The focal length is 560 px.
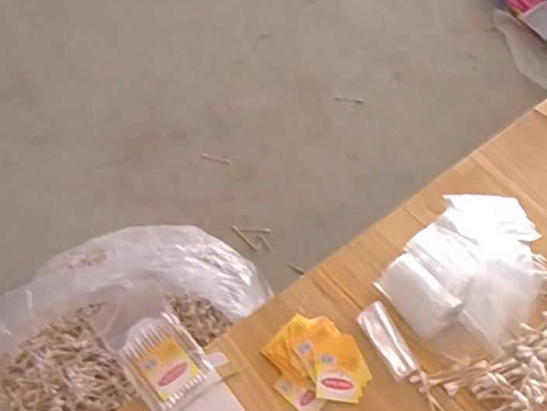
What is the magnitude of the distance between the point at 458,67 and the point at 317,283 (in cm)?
108.2

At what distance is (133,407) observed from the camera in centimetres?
46.3

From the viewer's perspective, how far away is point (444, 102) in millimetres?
1337

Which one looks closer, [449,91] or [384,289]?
[384,289]

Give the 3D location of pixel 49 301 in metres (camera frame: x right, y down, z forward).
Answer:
(-0.346, 0.148, 0.864)

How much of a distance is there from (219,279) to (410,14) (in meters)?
1.096

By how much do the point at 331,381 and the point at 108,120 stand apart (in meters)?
1.085

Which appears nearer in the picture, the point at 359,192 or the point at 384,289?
the point at 384,289

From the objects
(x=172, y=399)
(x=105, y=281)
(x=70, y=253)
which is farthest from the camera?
(x=70, y=253)

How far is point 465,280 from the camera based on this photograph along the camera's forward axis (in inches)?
19.56

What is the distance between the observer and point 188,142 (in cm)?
127.2

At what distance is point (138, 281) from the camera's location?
2.851 feet

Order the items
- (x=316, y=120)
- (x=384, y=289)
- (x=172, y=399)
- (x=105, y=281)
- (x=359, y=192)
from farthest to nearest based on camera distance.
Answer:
(x=316, y=120)
(x=359, y=192)
(x=105, y=281)
(x=384, y=289)
(x=172, y=399)

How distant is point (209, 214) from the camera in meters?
1.138

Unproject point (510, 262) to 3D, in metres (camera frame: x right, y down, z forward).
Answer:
(0.220, 0.053, 0.516)

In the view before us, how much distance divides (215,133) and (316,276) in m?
0.801

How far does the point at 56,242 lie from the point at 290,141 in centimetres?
55.3

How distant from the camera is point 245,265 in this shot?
0.979 m

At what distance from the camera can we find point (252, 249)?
1121mm

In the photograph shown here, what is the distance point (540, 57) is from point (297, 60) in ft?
2.100

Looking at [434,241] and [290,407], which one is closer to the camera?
[290,407]

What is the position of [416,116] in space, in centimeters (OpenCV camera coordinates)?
(33.9, -21.2, 131.7)

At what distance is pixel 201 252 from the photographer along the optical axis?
0.956 metres
